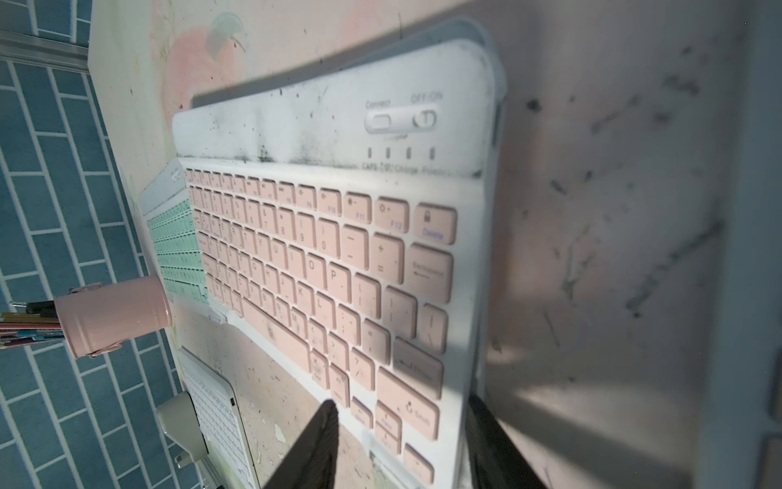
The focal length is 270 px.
Question: Is the target, the pink keypad at [321, 261], left or right of where the fingers are?
Answer: It's left for the pink keypad at [321, 261].

Question: The pink keypad at [321, 261]: still ahead of the fingertips after they advance 3.1 cm in the direction they face? True or false?
Answer: true

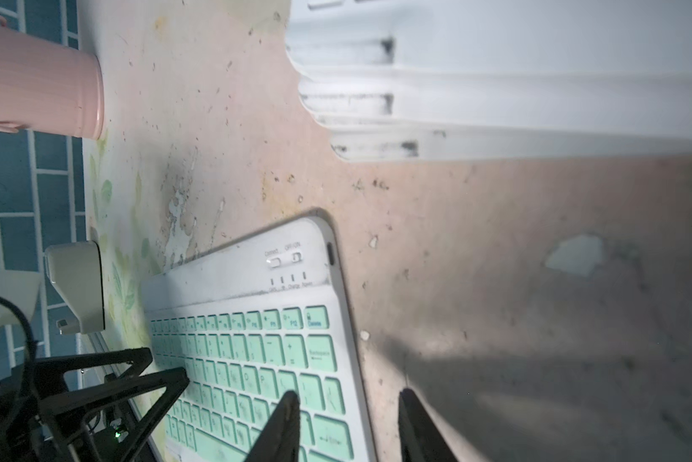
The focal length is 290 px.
Question: Is the target, the pink pencil cup at [20, 72], left or right of where the fingers are?
Answer: It's left for the pink pencil cup at [20, 72].

Question: The keypad at [248, 349]: still ahead of the fingertips after they advance 4 cm in the direction they face? True or false?
Answer: true

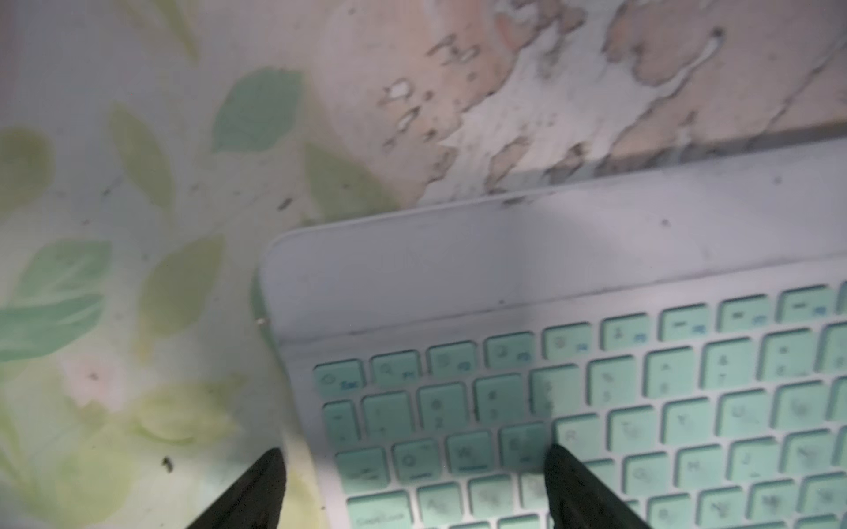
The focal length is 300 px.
Question: Is the target, the keys at [669, 374], left or right of where the fingers are?
Answer: It's right for the keys at [669, 374].

